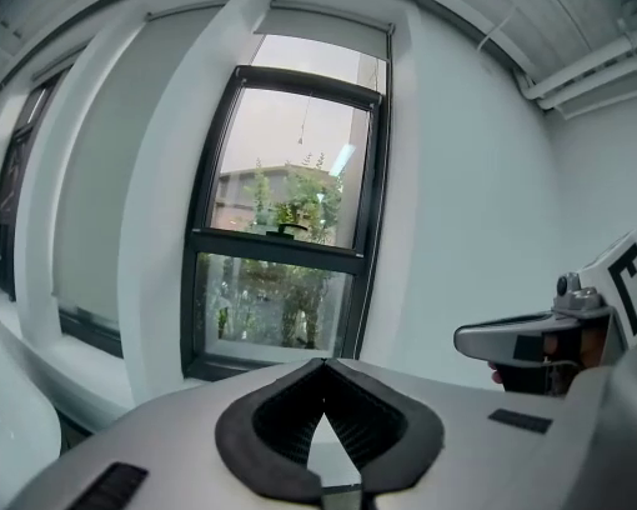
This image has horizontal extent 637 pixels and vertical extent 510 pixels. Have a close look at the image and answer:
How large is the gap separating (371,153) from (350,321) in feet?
2.586

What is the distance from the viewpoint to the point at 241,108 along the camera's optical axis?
779mm

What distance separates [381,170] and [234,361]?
1.170m

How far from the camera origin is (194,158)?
621mm

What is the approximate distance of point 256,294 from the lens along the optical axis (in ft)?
2.870

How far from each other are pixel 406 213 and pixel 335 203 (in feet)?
1.154

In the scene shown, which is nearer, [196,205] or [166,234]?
[166,234]

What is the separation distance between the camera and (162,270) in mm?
537

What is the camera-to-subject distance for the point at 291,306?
35.53 inches

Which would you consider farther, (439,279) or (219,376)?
(219,376)

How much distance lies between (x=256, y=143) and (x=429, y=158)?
725 mm

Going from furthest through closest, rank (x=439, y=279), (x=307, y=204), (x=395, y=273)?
(x=307, y=204) → (x=395, y=273) → (x=439, y=279)

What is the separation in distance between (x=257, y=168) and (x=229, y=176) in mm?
136

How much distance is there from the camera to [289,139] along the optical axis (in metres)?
0.818

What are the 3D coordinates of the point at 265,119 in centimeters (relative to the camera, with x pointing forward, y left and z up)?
(79.9, 25.6, 65.8)

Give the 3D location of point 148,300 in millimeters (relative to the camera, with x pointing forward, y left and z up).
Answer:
(460, 528, -133)

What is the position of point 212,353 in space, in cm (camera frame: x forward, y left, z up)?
(84.5, 55.8, -50.8)

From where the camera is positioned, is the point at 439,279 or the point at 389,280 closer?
the point at 439,279

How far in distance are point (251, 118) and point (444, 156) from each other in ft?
2.786

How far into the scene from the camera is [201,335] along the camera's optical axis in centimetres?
81.9

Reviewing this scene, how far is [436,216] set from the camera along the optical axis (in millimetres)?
515

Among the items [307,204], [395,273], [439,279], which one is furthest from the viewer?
[307,204]

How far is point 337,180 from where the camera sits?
85.6 centimetres
